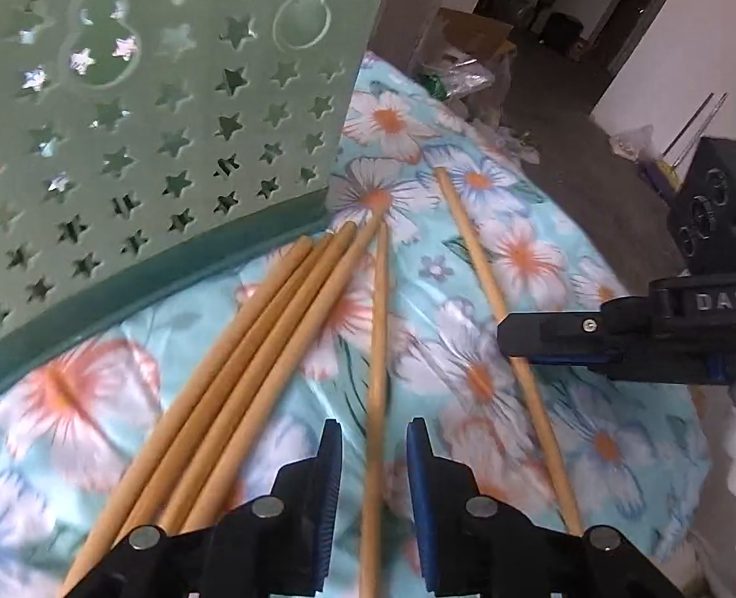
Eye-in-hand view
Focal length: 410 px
1. Does the camera see the flowery quilt at (x=603, y=440) from a shorter distance than the green star-hole holder at (x=109, y=136)? Answer yes or no.
No.
2. Length of the straight line joining the flowery quilt at (x=603, y=440) and the lone chopstick at (x=377, y=335)?
12.0 centimeters.
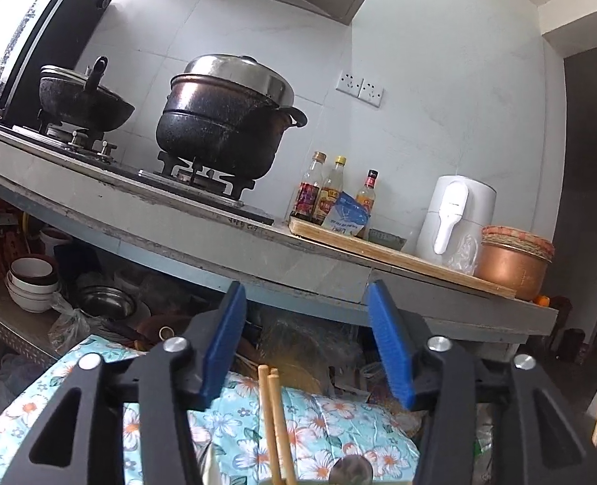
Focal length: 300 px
3. Does the camera see the floral cloth at (x=247, y=415) from a shorter distance than the black pot at (x=223, y=128)? Answer yes or no.
Yes.
4. Length of the straight line joining pixel (x=169, y=13) and the black pot at (x=223, y=128)?
80.0 centimeters.
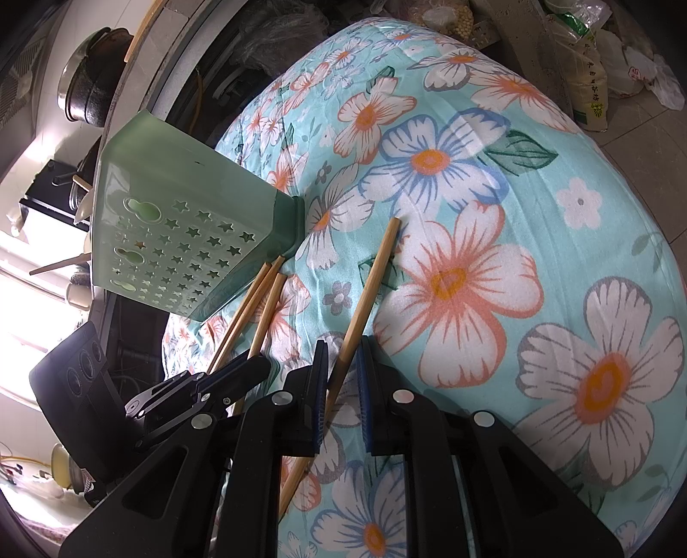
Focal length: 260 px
5. Does the camera see pixel (x=527, y=307) from a shorter distance than the holder at (x=172, y=241)? Answer yes or no.
Yes.
6. Length of the straight line joining pixel (x=311, y=415) and the holder at (x=172, y=241)?
15.2 centimeters.
